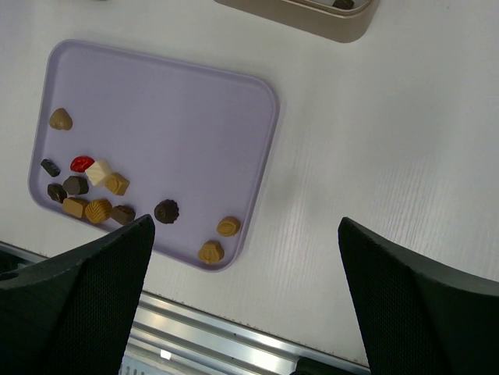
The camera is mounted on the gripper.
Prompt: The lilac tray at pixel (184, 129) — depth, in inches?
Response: I'd say 13.9 in.

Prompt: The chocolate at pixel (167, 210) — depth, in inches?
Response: I'd say 13.7 in.

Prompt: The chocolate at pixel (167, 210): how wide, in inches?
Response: About 1.1 in, judging by the image.

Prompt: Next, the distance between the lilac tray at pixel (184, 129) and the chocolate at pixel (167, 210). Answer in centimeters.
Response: Approximately 9.6 cm.

